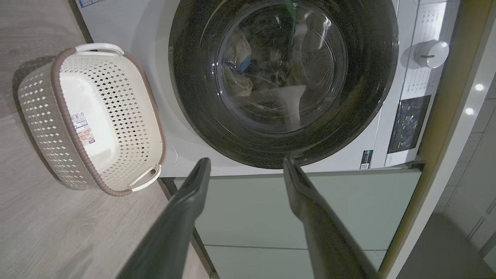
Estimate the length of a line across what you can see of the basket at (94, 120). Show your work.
Real size ≈ 28.5 cm
Edges: (67, 49), (124, 195)
Apparent size = √((124 − 67)² + (195 − 49)²) = 157 px
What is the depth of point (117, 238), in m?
0.520
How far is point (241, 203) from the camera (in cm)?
67.7
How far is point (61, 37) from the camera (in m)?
0.410
